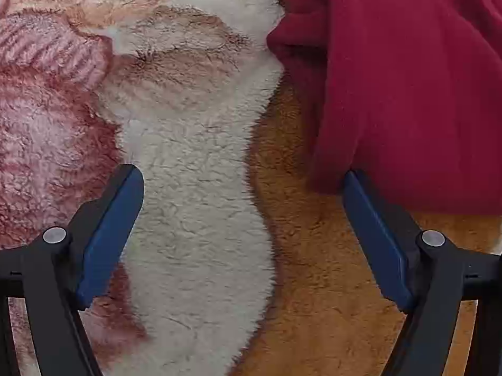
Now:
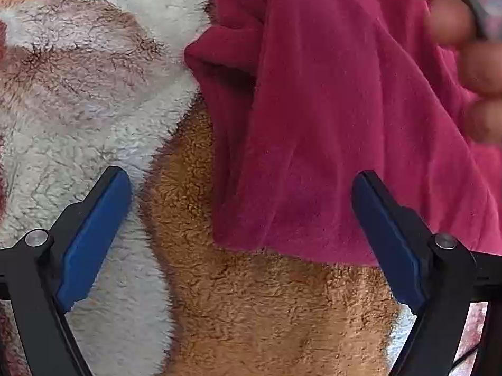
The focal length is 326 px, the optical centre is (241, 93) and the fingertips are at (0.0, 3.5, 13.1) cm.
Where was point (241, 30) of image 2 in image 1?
[310, 14]
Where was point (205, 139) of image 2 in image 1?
[294, 109]
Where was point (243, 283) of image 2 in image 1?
[336, 233]
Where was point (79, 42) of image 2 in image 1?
[177, 44]
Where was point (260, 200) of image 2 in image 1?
[339, 159]
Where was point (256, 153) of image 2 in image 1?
[332, 118]
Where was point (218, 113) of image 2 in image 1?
[303, 86]
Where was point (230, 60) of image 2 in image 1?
[304, 40]
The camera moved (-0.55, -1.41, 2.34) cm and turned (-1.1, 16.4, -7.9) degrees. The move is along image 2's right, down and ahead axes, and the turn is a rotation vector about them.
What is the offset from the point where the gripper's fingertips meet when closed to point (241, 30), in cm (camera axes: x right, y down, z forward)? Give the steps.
Same point in image 1: (310, 14)
Lens distortion: too large to triangulate
Depth ≈ 14.0 cm
Right of the camera = (x - centre x) × depth / focal length = (241 - 241) × 14.0 / 326 = 0.0 cm
Down from the camera = (y - centre y) × depth / focal length = (30 - 93) × 14.0 / 326 = -2.7 cm
From the fingertips = (right, down, depth) - fingertips = (0.0, -2.7, 14.0) - (0.0, 3.5, 13.1) = (0.0, -6.2, 0.9) cm
Between the fingers? no
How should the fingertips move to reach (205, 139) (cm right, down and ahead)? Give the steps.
Same point in image 1: (294, 109)
Lens distortion: small
Corrected for the turn = (294, 109) rotated by (1.1, -16.4, 7.9) degrees = (198, 103)
Parallax in y = 103 - 139 = -36 px
Pixels from centre = 103 - 93 = 10 px
Depth = (focal length × move down - pixels from centre × move ahead) / parallax = (326 × (-1.41) - 10 × 2.34) / (-36) = (-459.66 - 23.4) / (-36) = -483.06 / (-36) = 13.4 cm
Right of the camera = (x - centre x) × depth / focal length = (205 - 241) × 13.4 / 326 = -1.5 cm
Down from the camera = (y - centre y) × depth / focal length = (139 - 93) × 13.4 / 326 = 1.9 cm
From the fingertips = (right, down, depth) - fingertips = (-1.5, 1.9, 13.4) - (0.0, 3.5, 13.1) = (-1.5, -1.6, 0.3) cm
Between the fingers? maybe
